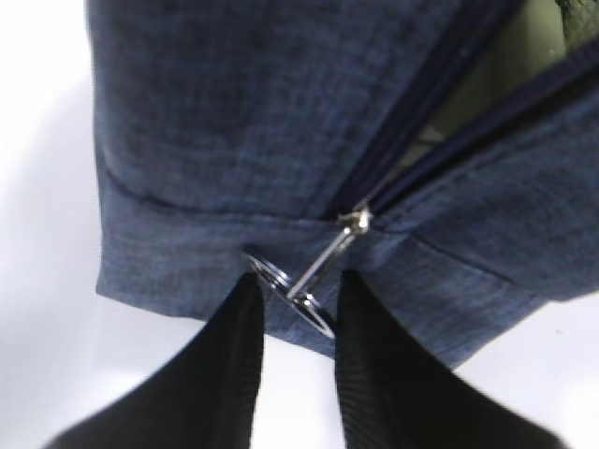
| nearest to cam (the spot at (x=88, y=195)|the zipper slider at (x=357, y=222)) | the zipper slider at (x=357, y=222) |
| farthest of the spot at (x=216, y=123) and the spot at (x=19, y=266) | the spot at (x=19, y=266) |
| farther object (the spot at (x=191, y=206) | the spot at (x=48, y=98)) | the spot at (x=48, y=98) |
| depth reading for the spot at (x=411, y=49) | 60mm |
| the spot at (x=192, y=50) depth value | 60mm |
